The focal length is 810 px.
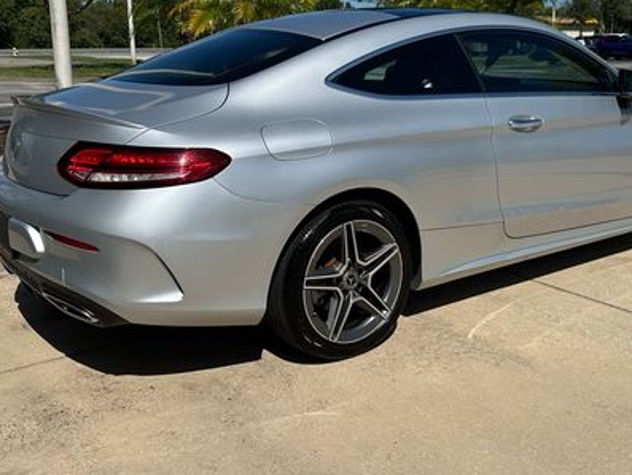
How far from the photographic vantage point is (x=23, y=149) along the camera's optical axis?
3721 millimetres

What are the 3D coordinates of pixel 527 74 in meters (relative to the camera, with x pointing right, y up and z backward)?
(1.19, 0.92, -4.47)

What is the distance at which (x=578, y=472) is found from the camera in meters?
2.85

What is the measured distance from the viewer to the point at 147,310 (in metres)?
3.26

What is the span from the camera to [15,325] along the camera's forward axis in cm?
430

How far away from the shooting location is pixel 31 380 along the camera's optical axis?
3692 mm

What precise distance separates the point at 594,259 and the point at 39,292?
134 inches

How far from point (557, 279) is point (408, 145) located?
5.39 feet

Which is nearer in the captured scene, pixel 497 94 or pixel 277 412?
pixel 277 412

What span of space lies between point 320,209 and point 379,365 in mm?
794

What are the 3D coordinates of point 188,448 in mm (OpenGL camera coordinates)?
(-468, -778, -3104)

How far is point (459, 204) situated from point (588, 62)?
1.45 metres

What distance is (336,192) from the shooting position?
11.4ft

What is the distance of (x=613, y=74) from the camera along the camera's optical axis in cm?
480

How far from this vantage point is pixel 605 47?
154 feet

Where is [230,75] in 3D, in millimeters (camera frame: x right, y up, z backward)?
(-383, 724, -3650)

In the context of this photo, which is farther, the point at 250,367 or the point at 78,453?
the point at 250,367

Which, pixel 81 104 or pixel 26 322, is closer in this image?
pixel 81 104

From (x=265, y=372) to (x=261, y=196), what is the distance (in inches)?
34.4

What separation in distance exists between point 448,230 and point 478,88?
2.52 ft

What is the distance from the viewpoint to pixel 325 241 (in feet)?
11.6
